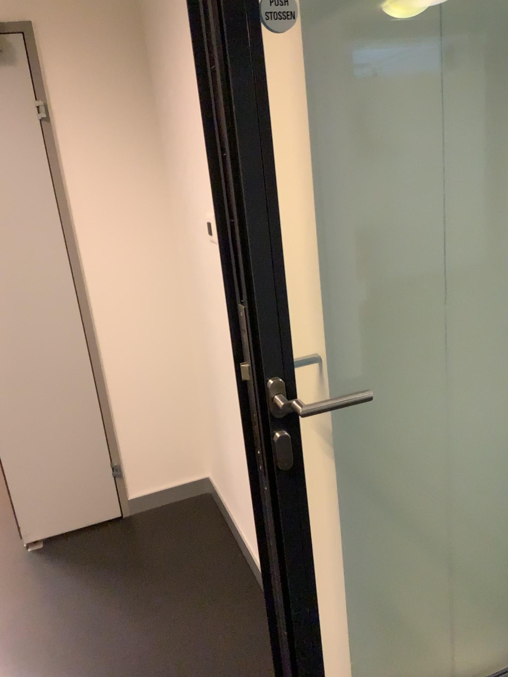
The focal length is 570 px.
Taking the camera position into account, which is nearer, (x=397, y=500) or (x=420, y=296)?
(x=420, y=296)

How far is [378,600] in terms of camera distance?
1314 millimetres

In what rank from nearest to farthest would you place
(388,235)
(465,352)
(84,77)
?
(388,235), (465,352), (84,77)

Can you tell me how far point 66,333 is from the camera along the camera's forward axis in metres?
2.31

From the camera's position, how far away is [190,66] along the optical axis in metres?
1.64

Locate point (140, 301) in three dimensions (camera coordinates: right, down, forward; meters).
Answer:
(-0.48, -0.13, 2.41)

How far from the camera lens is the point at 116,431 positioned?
2498 millimetres

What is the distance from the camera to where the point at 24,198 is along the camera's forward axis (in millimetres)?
2139

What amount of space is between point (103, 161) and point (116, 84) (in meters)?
0.29

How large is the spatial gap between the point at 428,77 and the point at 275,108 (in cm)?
29

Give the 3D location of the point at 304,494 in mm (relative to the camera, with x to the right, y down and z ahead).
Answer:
(96, 304, 1049)

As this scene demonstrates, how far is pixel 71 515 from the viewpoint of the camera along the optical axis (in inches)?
98.4

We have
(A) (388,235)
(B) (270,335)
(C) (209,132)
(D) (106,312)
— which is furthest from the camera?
(D) (106,312)

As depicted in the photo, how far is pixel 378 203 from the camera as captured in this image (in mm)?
1080

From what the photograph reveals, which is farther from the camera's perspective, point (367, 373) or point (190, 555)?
point (190, 555)

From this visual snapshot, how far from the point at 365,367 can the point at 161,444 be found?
5.36 ft

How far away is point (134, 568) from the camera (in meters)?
2.21

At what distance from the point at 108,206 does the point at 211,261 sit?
56 centimetres

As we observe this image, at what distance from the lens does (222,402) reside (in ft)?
6.66

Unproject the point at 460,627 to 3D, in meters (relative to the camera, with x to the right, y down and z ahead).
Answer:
(0.53, 0.75, 1.44)

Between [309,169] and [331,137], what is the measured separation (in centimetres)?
7

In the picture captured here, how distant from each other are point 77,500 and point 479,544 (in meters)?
1.75

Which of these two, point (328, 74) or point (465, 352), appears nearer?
point (328, 74)
